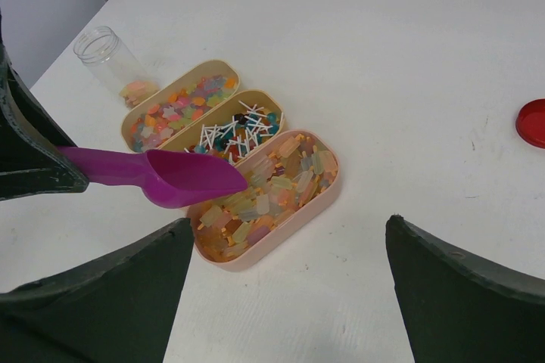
Query: How far would the fingers have to move in a straight line to touch the magenta scoop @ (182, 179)?
Result: 19.0 cm
